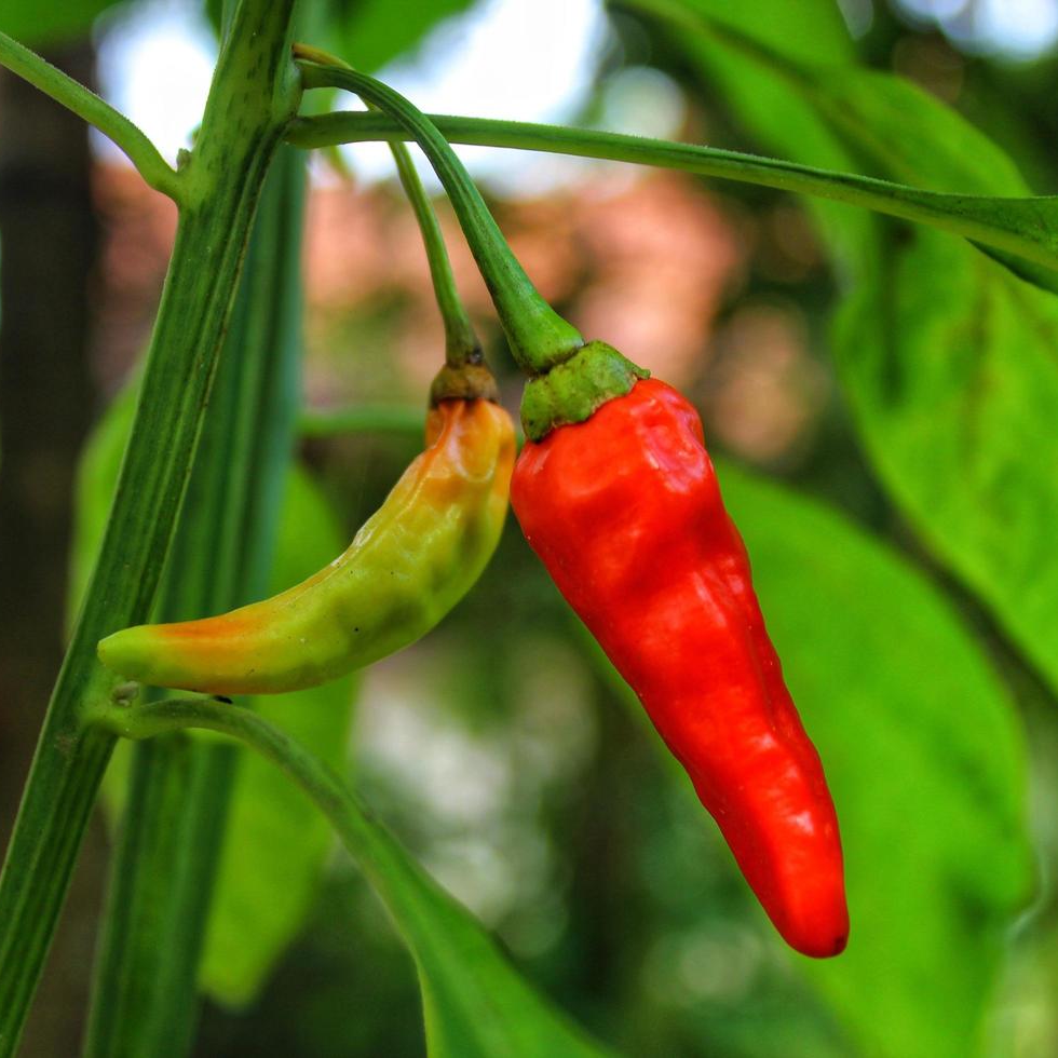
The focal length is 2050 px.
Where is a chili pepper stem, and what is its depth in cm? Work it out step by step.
Location: (505, 280)
Endpoints: (306, 44), (595, 406)
Size in the image = sqrt((595 - 306)^2 + (406 - 44)^2) = 463 px
Physical size: about 2.7 cm
Depth = focal length * physical size / size in the image = 2050 * 2.7 / 463 = 12.0 cm
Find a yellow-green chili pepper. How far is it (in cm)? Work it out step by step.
Location: (360, 581)
Endpoints: (160, 686), (515, 451)
Size in the image = sqrt((515 - 160)^2 + (686 - 451)^2) = 426 px
Physical size: about 2.5 cm
Depth = focal length * physical size / size in the image = 2050 * 2.5 / 426 = 12.0 cm
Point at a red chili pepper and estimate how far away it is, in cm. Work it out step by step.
Location: (688, 636)
Endpoints: (588, 418), (836, 950)
Size in the image = sqrt((836 - 588)^2 + (950 - 418)^2) = 587 px
Physical size: about 3.4 cm
Depth = focal length * physical size / size in the image = 2050 * 3.4 / 587 = 11.9 cm
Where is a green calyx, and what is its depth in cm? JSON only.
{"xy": [575, 388], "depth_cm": 12.0}
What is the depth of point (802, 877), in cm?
11.5
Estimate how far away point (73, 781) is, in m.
0.12
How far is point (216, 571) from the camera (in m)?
0.14
